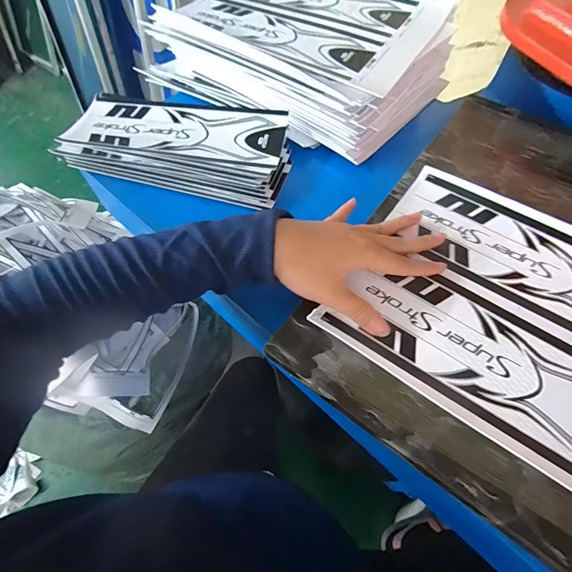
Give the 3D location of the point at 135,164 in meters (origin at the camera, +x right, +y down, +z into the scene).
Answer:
(-0.181, -0.146, 0.406)

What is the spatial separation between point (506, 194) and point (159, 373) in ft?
2.211

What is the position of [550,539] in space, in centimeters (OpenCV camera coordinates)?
(17.1, 16.4, 21.8)

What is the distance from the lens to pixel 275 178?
405mm

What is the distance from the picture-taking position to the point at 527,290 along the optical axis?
1.006ft

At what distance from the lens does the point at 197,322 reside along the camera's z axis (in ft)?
2.539

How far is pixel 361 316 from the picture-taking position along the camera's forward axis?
10.98 inches

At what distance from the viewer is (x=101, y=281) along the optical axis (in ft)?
0.869

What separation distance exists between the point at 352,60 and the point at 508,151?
0.700 ft

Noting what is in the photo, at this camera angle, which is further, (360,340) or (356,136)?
(356,136)

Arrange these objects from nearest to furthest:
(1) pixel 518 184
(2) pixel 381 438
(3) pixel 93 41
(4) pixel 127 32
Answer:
1. (2) pixel 381 438
2. (1) pixel 518 184
3. (3) pixel 93 41
4. (4) pixel 127 32

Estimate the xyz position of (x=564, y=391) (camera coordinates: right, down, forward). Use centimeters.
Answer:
(21.4, 8.1, 26.0)

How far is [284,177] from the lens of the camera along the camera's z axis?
1.368 ft

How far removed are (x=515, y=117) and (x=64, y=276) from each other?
540 mm

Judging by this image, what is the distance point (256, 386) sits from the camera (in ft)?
2.192

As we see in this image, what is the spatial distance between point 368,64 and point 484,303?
30.1cm

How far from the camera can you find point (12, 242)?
24.28 inches

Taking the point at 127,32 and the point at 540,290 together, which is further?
the point at 127,32

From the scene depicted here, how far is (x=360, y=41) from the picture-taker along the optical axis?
41.7 centimetres

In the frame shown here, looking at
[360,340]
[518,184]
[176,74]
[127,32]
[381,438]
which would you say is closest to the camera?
[381,438]

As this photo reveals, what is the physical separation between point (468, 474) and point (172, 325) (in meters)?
0.630

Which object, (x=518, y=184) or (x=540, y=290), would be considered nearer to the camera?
(x=540, y=290)

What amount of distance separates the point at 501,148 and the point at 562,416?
0.998 feet
